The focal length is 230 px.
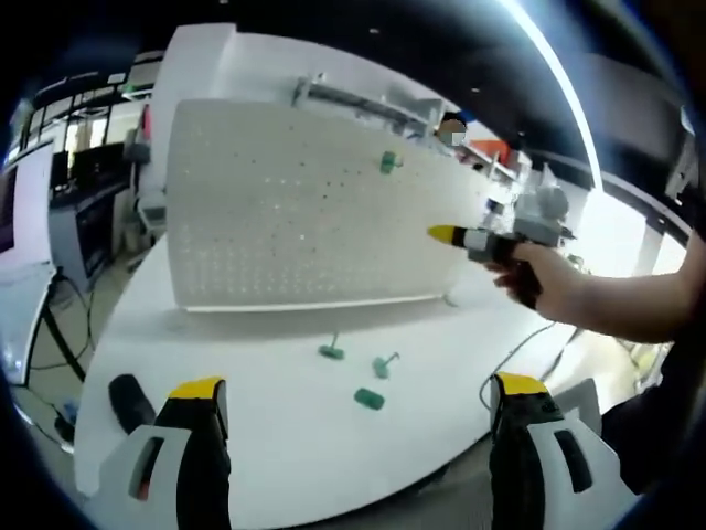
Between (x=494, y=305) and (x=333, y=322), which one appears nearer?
(x=333, y=322)

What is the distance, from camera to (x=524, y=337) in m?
0.549

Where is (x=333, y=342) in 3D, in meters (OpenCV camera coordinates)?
(-0.039, 0.126, 0.389)

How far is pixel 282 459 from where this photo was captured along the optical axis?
196 mm

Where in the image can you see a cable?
(519, 342)

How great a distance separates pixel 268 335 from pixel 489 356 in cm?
47.4

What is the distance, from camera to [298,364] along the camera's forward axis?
34.3 centimetres

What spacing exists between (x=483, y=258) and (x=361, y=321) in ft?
0.961

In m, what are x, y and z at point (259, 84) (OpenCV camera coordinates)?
(-1.085, -2.075, 1.857)

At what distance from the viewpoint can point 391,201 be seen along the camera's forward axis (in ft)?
1.431

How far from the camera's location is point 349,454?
0.735 ft

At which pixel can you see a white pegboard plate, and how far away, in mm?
(287,221), 371 mm

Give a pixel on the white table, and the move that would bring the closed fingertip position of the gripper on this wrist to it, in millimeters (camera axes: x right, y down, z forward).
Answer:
(221, 331), offset (-234, 59, 228)

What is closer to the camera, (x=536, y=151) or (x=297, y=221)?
(x=297, y=221)

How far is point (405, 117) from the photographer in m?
2.353

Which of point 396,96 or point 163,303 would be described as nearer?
point 163,303

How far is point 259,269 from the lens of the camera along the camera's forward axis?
1.285 feet

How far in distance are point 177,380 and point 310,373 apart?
211mm

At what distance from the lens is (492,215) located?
154.46 inches

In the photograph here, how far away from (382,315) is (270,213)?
32.4 centimetres
